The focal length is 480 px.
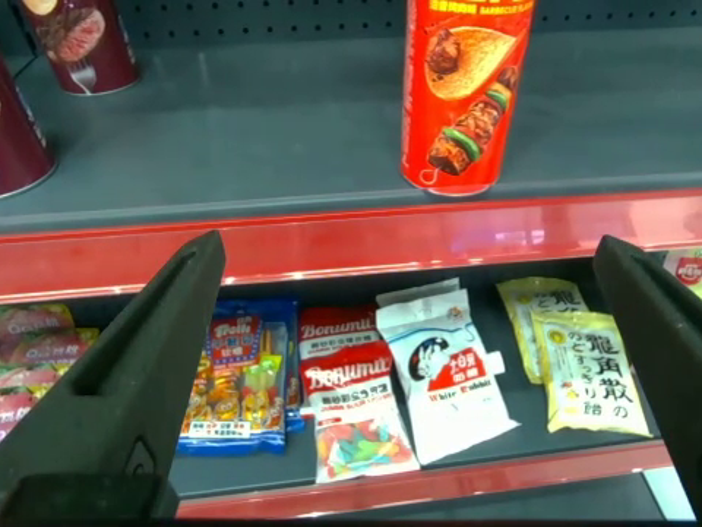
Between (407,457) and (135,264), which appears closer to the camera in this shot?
(135,264)

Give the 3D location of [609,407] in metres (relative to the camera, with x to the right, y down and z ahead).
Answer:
(0.346, 0.194, 0.618)

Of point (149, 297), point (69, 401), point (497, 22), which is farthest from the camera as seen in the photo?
point (497, 22)

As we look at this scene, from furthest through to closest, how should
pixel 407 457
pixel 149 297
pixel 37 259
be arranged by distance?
pixel 407 457 → pixel 37 259 → pixel 149 297

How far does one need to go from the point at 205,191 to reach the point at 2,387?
0.648 metres

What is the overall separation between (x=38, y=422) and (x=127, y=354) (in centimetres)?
1.9

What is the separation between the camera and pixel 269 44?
0.509 metres

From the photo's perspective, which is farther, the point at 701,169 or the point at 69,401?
the point at 701,169

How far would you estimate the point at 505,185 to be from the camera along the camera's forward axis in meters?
0.301

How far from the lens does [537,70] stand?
1.465 feet

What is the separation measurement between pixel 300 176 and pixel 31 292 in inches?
6.97

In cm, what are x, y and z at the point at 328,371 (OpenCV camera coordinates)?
(-3.0, 14.5, 64.3)

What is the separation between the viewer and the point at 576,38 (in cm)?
51.4

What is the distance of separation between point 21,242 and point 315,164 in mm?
180

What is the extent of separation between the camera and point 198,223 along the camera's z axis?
285 millimetres

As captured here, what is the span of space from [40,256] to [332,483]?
429 mm

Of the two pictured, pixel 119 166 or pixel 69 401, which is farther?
pixel 119 166

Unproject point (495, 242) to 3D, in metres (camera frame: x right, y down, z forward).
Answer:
(0.090, -0.013, 0.294)

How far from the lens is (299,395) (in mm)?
643

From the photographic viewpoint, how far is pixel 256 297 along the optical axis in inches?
29.28

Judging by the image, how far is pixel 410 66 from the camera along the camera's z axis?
263 mm

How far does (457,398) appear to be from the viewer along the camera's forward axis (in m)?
0.620

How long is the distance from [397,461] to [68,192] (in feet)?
1.535
